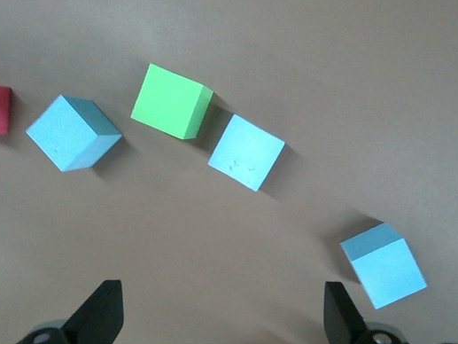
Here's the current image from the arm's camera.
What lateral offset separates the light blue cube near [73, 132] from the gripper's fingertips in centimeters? left by 17.4 cm
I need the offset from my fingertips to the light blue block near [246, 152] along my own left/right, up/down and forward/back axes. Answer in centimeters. right by 1.2 cm, then up by 6.5 cm, then forward by 19.9 cm
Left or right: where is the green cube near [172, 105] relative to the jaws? left
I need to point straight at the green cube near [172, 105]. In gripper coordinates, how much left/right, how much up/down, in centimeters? left by 6.5 cm, then up by 11.3 cm
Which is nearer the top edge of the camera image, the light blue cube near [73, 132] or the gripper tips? the light blue cube near [73, 132]
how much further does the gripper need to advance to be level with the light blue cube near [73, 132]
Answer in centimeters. approximately 21.3 cm
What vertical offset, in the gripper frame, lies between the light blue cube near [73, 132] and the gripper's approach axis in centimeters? up by 8.6 cm
